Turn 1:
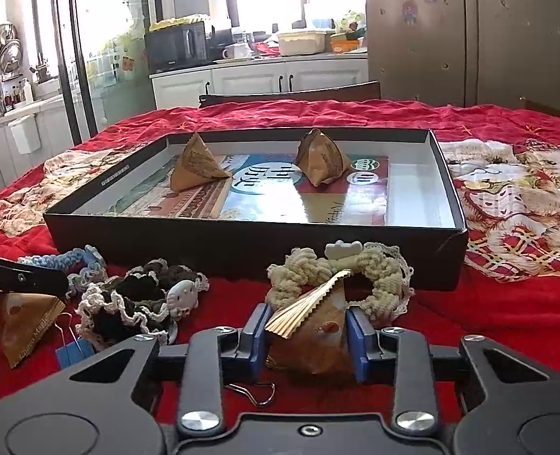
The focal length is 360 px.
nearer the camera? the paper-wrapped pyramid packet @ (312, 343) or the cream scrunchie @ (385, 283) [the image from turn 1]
the paper-wrapped pyramid packet
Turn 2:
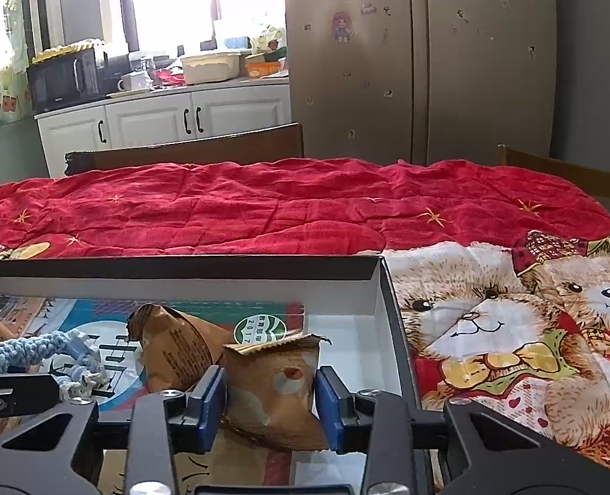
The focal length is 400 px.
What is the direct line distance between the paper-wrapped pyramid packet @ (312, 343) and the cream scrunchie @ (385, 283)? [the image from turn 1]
6 cm
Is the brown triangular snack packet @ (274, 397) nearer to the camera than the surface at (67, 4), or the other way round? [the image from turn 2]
the brown triangular snack packet @ (274, 397)
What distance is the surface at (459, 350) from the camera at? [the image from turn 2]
21 cm
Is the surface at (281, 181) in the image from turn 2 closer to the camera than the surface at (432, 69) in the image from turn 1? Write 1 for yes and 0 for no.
1
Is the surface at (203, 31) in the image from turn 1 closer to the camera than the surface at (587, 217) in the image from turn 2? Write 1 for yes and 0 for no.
0
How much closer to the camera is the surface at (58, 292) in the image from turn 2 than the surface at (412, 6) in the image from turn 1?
90 cm
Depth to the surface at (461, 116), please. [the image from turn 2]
121 cm
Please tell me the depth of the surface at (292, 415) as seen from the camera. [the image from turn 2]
13 cm
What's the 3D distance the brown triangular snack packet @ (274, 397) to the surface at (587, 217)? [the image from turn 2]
39 cm
